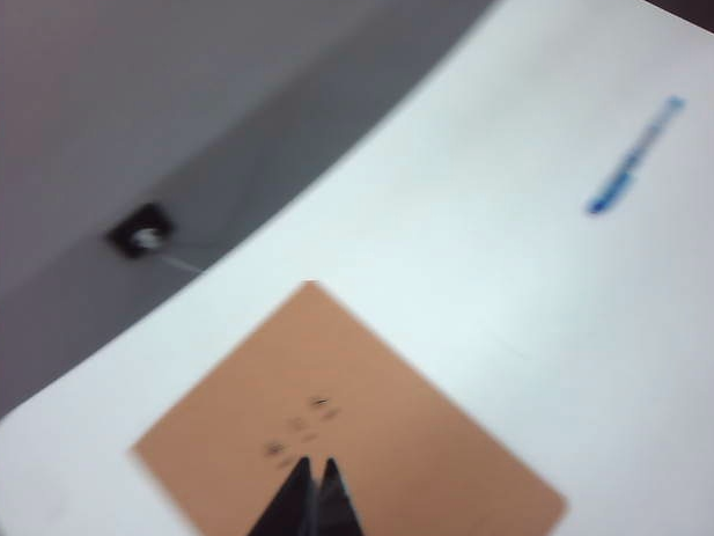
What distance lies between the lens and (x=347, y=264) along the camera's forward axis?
0.438 m

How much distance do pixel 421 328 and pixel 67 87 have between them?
51.7 centimetres

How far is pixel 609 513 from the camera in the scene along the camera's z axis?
0.336m

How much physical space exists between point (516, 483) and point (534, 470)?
0.015 m

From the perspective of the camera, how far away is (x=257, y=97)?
0.854 meters

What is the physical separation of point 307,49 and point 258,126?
15.0 centimetres

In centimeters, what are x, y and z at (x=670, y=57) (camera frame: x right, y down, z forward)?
(29.8, -20.0, 49.6)

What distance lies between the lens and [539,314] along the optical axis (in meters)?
0.401

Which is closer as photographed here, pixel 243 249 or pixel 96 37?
pixel 243 249

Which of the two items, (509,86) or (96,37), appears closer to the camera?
(509,86)

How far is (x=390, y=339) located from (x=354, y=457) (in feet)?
0.297

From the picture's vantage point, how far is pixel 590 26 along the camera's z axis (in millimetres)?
522

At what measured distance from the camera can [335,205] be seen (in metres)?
0.465

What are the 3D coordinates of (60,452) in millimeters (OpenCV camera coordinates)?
(-218, 135, 391)

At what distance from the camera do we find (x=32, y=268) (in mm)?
756

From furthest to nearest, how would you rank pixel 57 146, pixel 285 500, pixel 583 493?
1. pixel 57 146
2. pixel 583 493
3. pixel 285 500

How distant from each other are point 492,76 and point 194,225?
2.017ft

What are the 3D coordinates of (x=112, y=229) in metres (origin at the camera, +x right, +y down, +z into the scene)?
(-0.375, -0.059, 0.818)

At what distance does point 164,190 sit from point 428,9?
0.617 m

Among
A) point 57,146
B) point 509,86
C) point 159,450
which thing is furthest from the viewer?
point 57,146

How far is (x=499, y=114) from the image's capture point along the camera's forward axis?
489 millimetres

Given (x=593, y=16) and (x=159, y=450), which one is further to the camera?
(x=593, y=16)

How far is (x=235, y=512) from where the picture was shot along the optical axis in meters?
0.358
